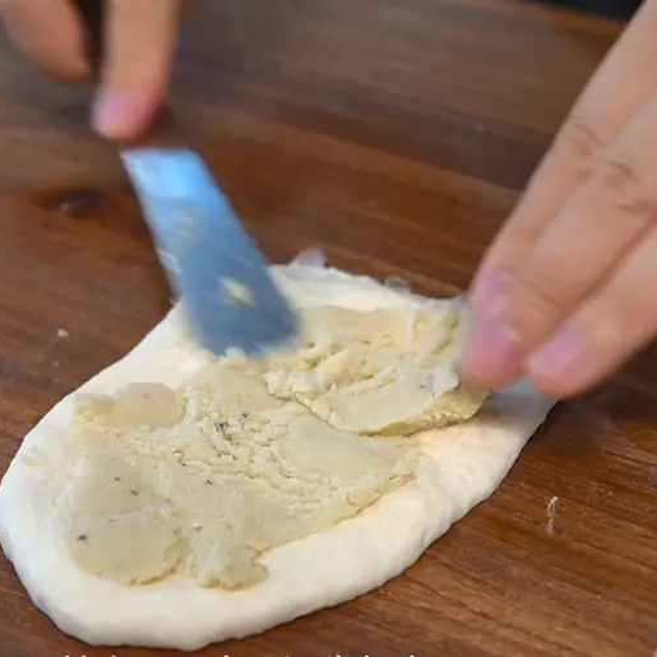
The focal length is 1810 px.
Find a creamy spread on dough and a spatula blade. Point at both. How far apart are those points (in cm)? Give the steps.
Creamy spread on dough: pixel (259, 448), depth ≈ 41.0 cm
Spatula blade: pixel (210, 252), depth ≈ 43.9 cm
Offset across the image ≈ 4.7 cm
Depth offset = 43.9 − 41.0 = 2.9 cm
Straight-line distance = √(offset across the image² + depth offset²) = √(4.7² + 2.9²) = 5.5 cm
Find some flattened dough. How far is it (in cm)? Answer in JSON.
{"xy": [290, 564], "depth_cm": 39.1}
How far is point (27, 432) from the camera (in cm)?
43.1
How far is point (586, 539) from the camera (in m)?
0.399
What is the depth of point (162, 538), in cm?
39.1
